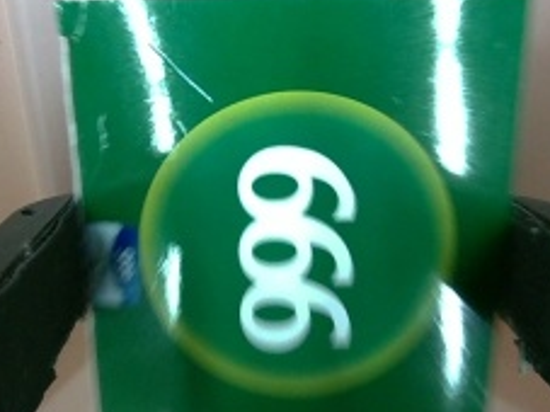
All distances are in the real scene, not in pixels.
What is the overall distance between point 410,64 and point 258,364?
0.175 feet

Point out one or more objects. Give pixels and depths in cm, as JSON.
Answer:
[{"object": "carton", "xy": [291, 226], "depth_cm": 8.3}]

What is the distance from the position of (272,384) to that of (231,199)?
0.032 metres

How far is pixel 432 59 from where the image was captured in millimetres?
78

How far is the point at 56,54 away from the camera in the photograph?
6.75 inches

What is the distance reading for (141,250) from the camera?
0.084 m

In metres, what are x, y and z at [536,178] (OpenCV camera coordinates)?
(0.093, -0.010, 0.194)

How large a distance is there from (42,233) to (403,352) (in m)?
0.060

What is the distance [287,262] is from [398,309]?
0.020 meters

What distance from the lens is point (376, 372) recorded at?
3.50 inches

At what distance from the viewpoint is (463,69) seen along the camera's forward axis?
78 millimetres

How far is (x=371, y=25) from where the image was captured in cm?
7.6

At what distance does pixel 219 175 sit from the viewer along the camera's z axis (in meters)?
0.081

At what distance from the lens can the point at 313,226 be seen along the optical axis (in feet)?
0.273

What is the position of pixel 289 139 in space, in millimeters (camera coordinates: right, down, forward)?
(2, -10, 80)
